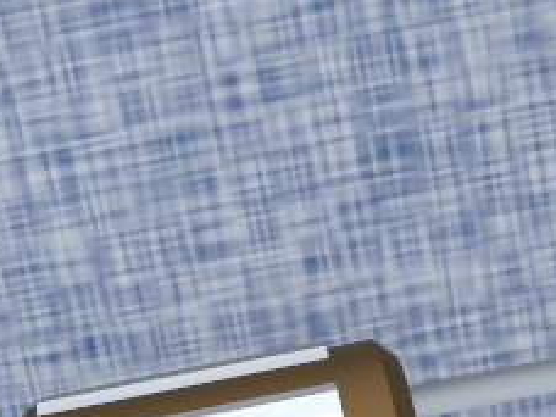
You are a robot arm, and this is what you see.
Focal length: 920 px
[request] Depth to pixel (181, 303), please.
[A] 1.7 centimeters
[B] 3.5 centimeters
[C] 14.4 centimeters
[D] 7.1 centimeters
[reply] [C] 14.4 centimeters
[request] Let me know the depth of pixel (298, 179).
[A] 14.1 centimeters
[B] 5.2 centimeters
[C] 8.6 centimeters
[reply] [A] 14.1 centimeters
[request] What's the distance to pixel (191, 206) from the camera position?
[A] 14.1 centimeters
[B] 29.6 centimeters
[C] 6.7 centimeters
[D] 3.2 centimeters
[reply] [A] 14.1 centimeters
